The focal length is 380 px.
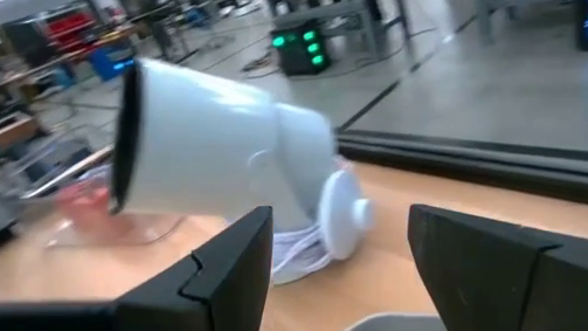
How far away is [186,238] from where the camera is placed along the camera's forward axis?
1.389 feet

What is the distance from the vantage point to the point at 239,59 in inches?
175.78

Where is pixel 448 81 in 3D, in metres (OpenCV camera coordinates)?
(1.052, -0.573, 2.527)

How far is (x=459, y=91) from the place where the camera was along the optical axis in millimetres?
2342

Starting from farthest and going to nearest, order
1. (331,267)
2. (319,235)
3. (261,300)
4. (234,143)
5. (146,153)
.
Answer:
(331,267) > (319,235) > (234,143) > (146,153) > (261,300)

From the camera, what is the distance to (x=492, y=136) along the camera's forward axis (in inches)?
72.00

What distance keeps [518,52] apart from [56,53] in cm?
470.9

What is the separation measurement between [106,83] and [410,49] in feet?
11.19

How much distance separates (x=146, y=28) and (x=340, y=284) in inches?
195.24

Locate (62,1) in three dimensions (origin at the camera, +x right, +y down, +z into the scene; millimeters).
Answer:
(-2580, -1828, 4296)

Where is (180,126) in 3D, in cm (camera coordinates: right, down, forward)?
(-6.7, -2.3, 22.7)

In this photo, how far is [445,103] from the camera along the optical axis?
7.467 ft

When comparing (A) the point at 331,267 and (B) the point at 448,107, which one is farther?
(B) the point at 448,107

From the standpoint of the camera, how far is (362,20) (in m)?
3.23

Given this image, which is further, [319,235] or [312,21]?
[312,21]

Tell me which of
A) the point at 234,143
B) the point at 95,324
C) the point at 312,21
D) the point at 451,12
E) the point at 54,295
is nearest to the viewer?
the point at 95,324

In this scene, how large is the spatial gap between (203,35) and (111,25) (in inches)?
41.19

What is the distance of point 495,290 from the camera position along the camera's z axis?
6.5 centimetres

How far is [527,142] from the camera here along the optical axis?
5.568 feet

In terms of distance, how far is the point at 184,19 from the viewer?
15.275 feet

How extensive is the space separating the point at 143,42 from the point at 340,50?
2.42 metres

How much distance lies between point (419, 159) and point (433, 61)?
9.408ft

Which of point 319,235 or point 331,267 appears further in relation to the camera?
point 331,267
